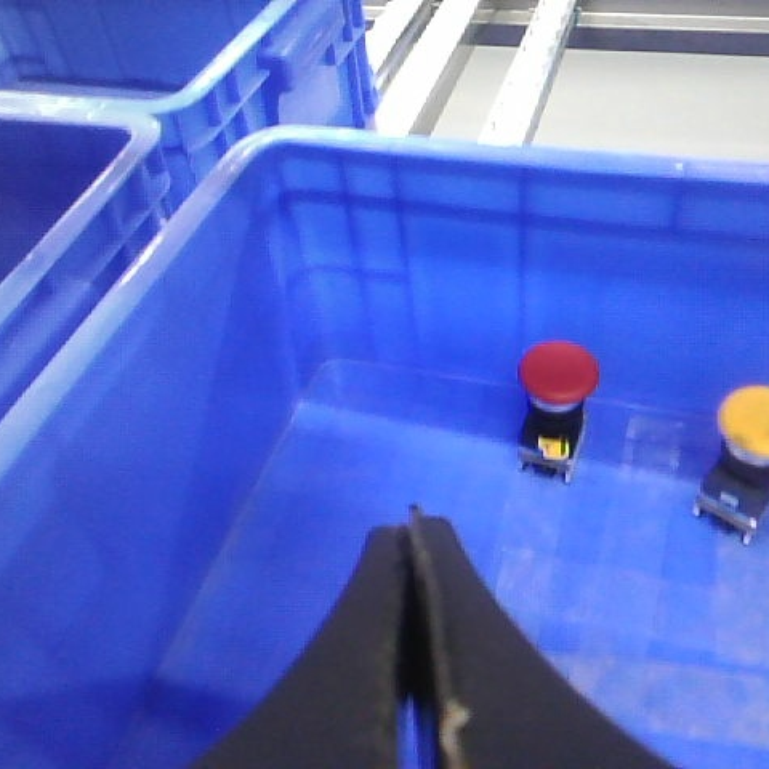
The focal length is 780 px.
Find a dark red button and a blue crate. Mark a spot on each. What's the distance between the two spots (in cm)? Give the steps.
Dark red button: pixel (558, 372), depth ≈ 36.7 cm
Blue crate: pixel (295, 372), depth ≈ 45.9 cm
Offset across the image ≈ 13.6 cm
Depth offset = 45.9 - 36.7 = 9.2 cm
Total distance = sqrt(offset across the image^2 + depth offset^2) = sqrt(13.6^2 + 9.2^2) = 16.4 cm
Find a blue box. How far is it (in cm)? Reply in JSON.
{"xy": [24, 207], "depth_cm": 47.4}
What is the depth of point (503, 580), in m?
0.37
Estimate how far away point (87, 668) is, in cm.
30.8
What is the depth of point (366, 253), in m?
0.42
